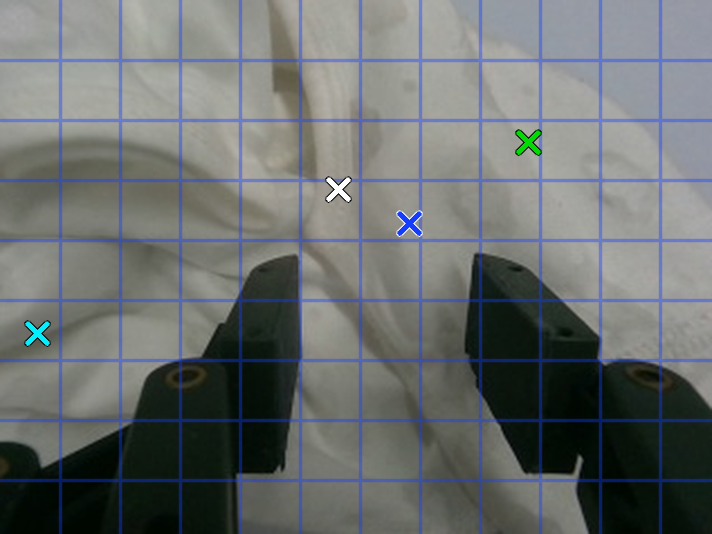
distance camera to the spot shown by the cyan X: 10 cm.
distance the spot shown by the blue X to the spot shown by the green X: 4 cm.
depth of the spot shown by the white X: 10 cm.
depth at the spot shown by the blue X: 10 cm.
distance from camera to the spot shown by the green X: 11 cm.
